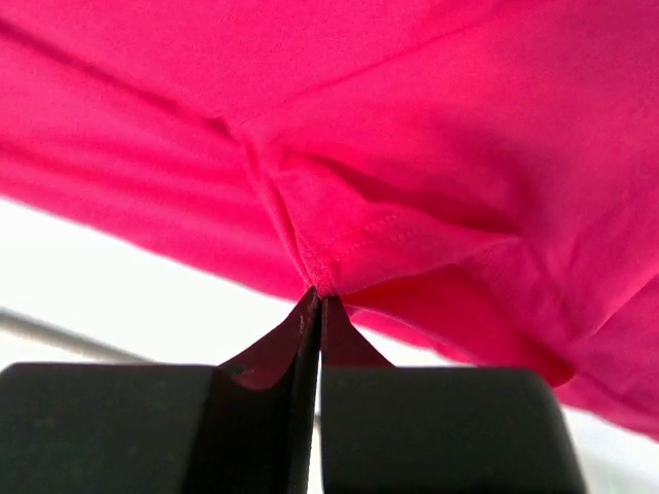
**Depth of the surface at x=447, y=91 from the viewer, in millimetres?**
157 millimetres.

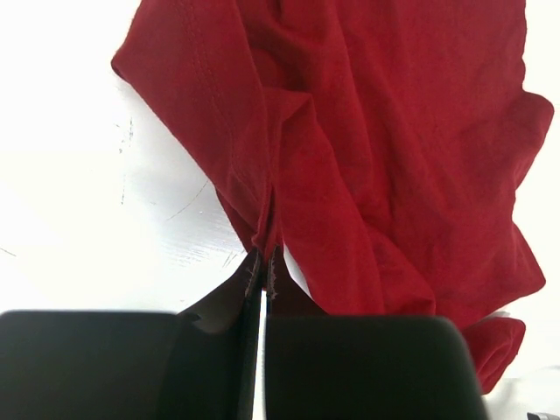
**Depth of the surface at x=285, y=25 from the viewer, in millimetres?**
195 millimetres.

